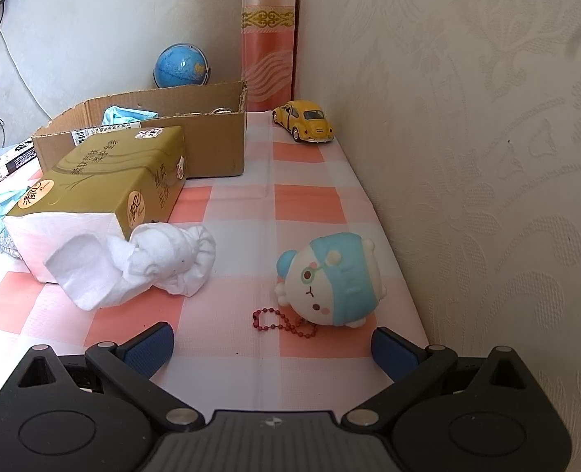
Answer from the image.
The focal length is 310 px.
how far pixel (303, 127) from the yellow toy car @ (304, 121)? around 0.8 cm
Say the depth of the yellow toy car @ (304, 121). around 35.6 cm
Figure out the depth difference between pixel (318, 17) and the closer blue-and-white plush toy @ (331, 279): around 33.1 cm
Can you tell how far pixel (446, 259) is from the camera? around 15.6 cm
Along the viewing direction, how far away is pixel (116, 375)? around 6.3 cm
